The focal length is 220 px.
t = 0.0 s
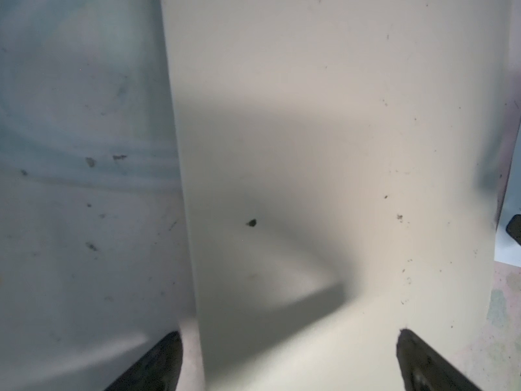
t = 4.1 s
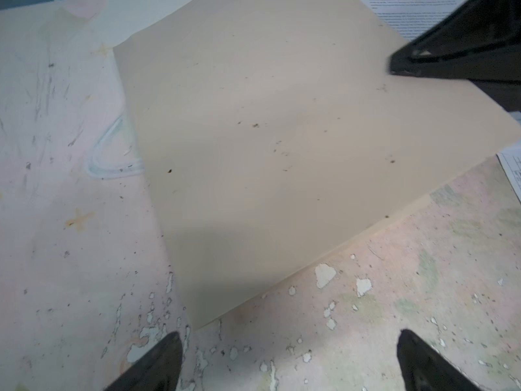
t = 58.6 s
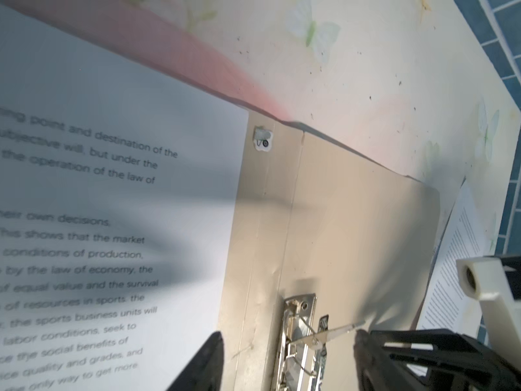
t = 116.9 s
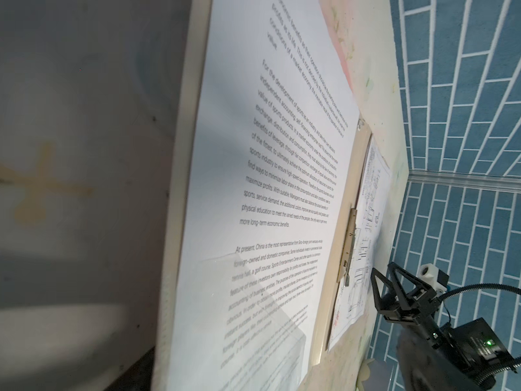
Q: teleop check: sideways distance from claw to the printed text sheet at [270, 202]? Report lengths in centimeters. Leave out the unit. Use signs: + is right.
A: -1.0
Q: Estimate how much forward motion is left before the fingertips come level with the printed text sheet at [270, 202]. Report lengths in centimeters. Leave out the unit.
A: 7.3
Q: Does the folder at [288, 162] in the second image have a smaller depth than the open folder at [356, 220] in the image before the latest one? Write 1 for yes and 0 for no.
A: 1
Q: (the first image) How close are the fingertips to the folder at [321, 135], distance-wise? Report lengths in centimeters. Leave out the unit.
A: 8.7
